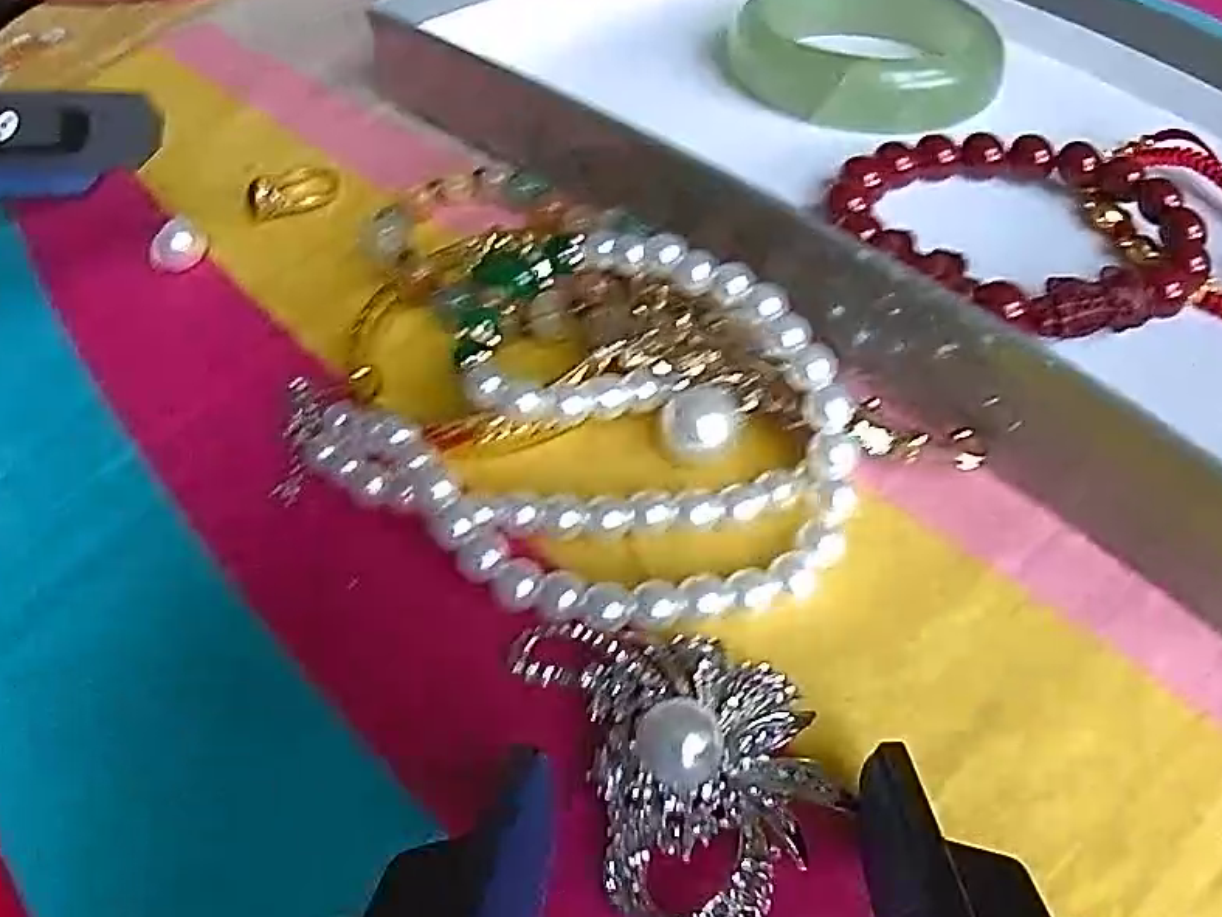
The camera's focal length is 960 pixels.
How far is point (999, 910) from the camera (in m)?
0.084
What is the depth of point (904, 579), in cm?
15.2
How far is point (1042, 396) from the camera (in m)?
0.144
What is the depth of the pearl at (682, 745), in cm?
13.3
